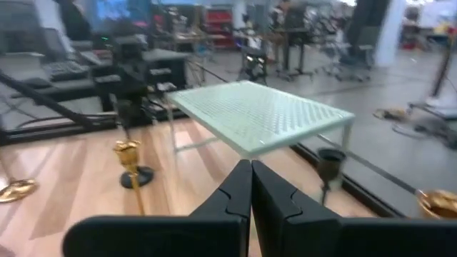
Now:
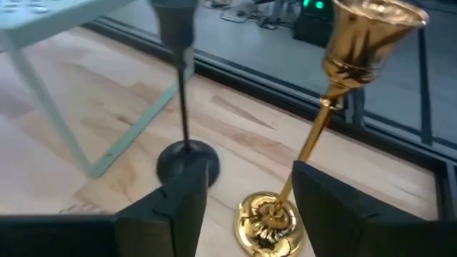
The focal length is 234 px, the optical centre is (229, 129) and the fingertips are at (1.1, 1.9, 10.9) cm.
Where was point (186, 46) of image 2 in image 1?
[331, 180]
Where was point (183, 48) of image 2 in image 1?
[329, 180]
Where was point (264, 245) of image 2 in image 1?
out of view
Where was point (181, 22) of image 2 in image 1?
[330, 167]
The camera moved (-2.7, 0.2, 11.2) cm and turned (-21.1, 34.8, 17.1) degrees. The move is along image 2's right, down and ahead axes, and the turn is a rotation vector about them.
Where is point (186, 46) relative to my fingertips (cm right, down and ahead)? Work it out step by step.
In image 1: (331, 180)
Lens distortion: small
Corrected for the turn = (331, 180) rotated by (21.1, -34.8, -17.1) degrees = (180, 82)
Disparity in y = 82 - 46 = 36 px
Pixels from centre = 82 - 129 = -47 px
Depth = (focal length * move down - pixels from centre * move ahead) / disparity = (234 * 0.2 - (-47) * 11.2) / 36 = (46.8 - (-526.4)) / 36 = 573.2 / 36 = 15.9 cm
Right of the camera = (x - centre x) * depth / focal length = (186 - 229) * 15.9 / 234 = -2.9 cm
Down from the camera = (y - centre y) * depth / focal length = (46 - 129) * 15.9 / 234 = -5.6 cm
Offset = (right, down, depth) - fingertips = (-2.9, -5.6, 15.9) - (1.1, 1.9, 10.9) = (-4.0, -7.5, 5.0) cm
Would the fingertips close on that exact spot? no
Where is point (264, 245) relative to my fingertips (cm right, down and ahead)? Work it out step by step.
In image 1: out of view, so can't triangulate
Estimated depth ~ 19.8 cm
Right of the camera = (x - centre x) * depth / focal length = (264 - 229) * 19.8 / 234 = 3.0 cm
Down from the camera = (y - centre y) * depth / focal length = (245 - 129) * 19.8 / 234 = 9.8 cm
Offset = (right, down, depth) - fingertips = (3.0, 9.8, 19.8) - (1.1, 1.9, 10.9) = (1.9, 7.9, 8.9) cm
Would the fingertips close on that exact spot? no
